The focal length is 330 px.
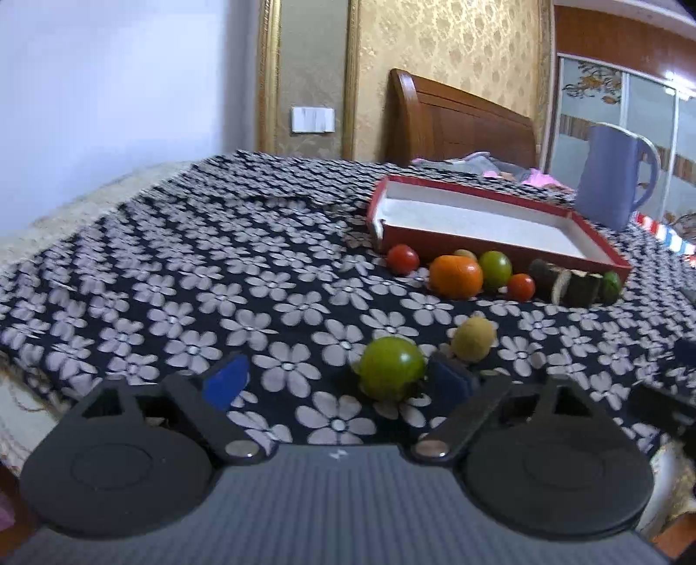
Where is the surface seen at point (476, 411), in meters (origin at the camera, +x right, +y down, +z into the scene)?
(0.035, 0.034, 0.072)

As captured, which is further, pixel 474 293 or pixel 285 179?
pixel 285 179

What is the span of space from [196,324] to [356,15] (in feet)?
4.116

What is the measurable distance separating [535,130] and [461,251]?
297.9 cm

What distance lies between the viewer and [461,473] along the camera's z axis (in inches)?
2.10

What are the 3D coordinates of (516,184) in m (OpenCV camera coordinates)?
(0.455, -0.236, 0.710)

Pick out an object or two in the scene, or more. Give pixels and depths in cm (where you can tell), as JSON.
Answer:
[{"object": "flowered cloth", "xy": [183, 300], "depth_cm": 21.7}, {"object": "red tray", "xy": [479, 238]}, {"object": "smaller red tomato", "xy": [521, 287], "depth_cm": 24.5}]

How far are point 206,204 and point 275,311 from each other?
284 mm

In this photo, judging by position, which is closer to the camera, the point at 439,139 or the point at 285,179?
the point at 285,179

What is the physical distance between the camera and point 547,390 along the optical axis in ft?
0.247

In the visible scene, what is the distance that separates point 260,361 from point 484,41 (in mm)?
2256

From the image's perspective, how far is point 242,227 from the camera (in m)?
0.358

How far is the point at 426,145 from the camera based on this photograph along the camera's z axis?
1345 millimetres

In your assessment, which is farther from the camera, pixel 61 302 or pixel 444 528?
pixel 61 302

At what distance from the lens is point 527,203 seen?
43.1 cm

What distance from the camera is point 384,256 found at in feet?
0.991

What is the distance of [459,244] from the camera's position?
11.19 inches

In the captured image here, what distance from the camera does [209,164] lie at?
0.679m
